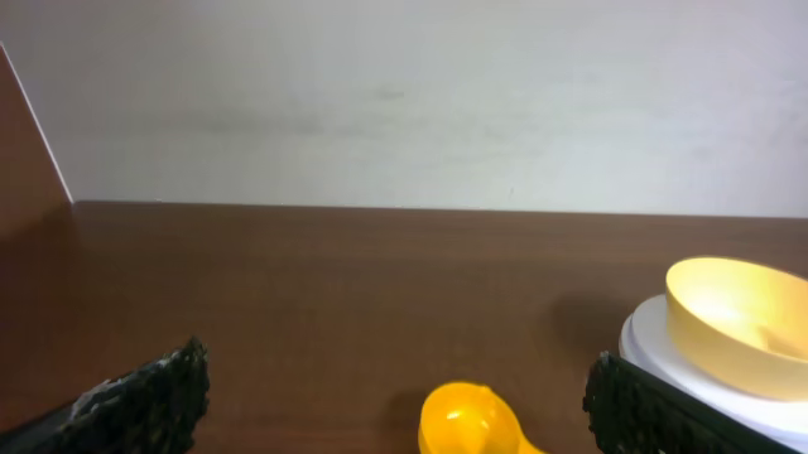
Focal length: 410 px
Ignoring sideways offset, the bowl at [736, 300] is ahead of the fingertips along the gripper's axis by 8.1in.
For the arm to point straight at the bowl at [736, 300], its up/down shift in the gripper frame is 5.1in down.
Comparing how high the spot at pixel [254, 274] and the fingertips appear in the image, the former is higher.
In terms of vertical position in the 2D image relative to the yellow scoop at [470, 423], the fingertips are further up.
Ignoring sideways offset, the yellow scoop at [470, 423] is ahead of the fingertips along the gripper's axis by 4.9in.
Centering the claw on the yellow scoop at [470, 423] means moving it 1.8in right and 6.9in down.
